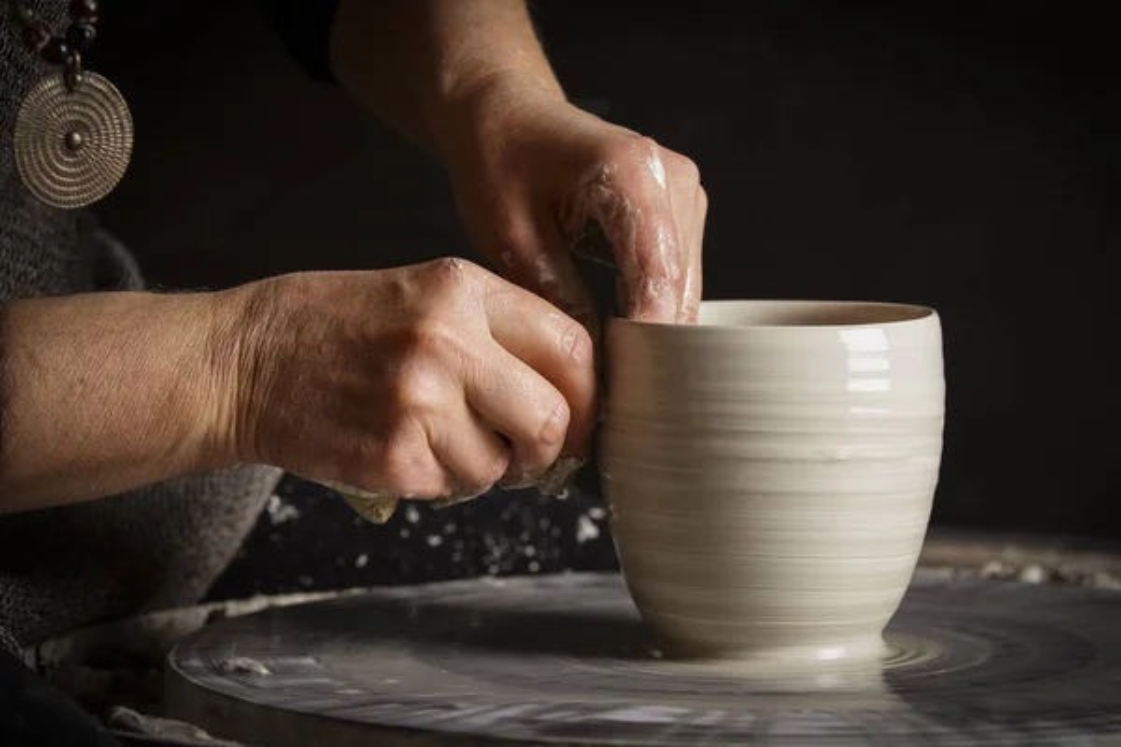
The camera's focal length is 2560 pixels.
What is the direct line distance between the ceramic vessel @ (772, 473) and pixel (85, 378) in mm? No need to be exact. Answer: 228
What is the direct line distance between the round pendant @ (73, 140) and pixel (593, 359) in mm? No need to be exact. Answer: 203
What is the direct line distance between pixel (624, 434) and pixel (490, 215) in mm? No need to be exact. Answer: 125
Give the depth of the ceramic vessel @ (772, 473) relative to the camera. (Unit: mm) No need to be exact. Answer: 827
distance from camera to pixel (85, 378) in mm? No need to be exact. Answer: 843
